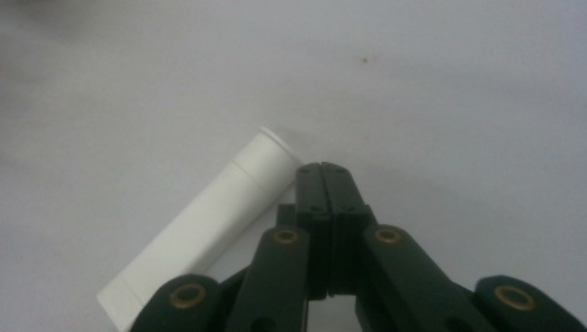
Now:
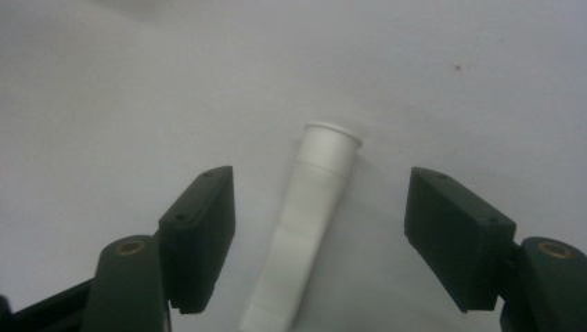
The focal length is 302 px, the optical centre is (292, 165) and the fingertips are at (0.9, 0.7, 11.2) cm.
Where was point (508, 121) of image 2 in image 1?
[416, 104]
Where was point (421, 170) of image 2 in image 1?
[326, 165]
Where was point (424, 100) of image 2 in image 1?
[335, 92]
